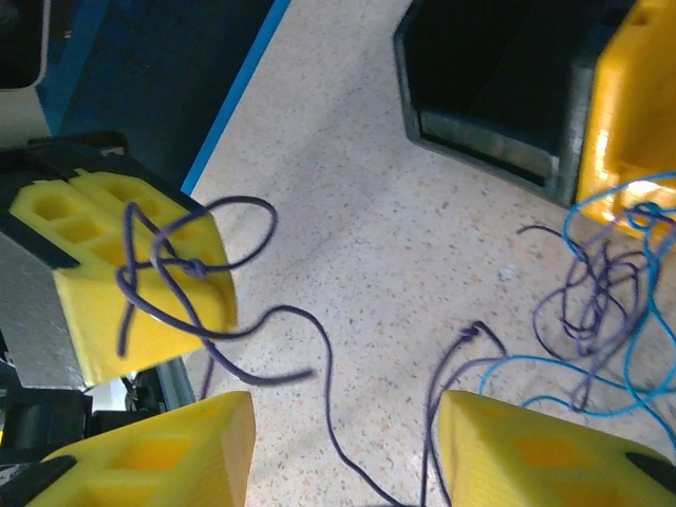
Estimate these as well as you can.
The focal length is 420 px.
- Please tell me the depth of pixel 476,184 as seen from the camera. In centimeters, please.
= 25.7
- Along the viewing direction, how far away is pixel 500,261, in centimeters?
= 23.3
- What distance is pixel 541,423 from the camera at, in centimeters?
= 7.2
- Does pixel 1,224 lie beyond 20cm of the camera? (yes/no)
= No
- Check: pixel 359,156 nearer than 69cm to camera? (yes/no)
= Yes
